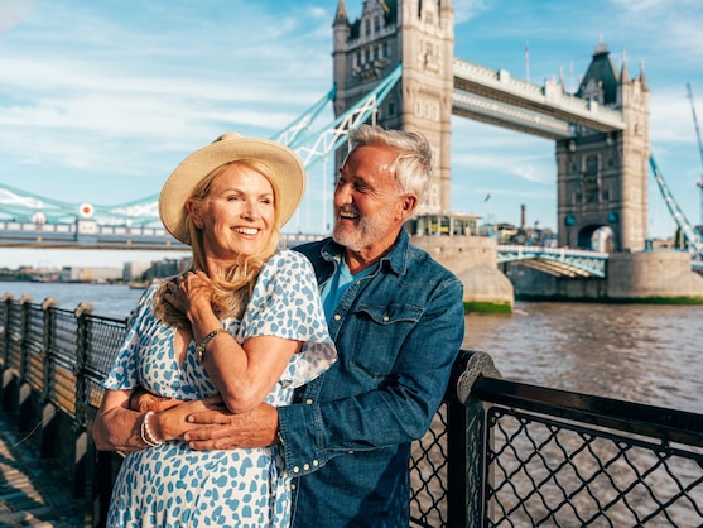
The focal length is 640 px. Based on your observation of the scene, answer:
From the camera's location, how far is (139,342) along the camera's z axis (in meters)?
1.59

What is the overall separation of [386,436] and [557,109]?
4806 centimetres

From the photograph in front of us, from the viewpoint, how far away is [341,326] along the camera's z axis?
1611 millimetres

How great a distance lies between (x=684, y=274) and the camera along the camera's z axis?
38.2 metres

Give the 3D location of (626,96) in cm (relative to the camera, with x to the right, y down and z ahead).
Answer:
(2226, -1353, 5190)

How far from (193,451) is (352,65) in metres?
40.3

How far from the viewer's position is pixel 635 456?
7.01 m

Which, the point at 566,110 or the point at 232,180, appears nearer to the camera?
the point at 232,180

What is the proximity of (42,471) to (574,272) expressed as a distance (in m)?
38.5

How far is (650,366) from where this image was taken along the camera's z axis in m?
13.3

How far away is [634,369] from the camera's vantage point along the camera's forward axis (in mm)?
13037

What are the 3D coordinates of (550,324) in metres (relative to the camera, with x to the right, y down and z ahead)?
(7.37, 2.22, 23.69)

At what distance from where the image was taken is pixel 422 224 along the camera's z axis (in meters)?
34.5

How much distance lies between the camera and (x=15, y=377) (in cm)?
604

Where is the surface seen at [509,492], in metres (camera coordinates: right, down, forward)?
(1.48, 2.14, 6.02)

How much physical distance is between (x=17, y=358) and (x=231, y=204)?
5619mm

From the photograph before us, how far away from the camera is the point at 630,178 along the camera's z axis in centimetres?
4940

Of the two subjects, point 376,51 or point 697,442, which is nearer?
point 697,442

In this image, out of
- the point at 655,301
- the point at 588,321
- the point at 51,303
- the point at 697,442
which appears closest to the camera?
the point at 697,442

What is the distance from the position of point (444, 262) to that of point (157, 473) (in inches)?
1135

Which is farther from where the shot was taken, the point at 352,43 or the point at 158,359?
the point at 352,43

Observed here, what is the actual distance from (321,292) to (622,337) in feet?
63.0

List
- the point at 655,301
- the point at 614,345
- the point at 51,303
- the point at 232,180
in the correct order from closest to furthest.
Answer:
the point at 232,180 → the point at 51,303 → the point at 614,345 → the point at 655,301
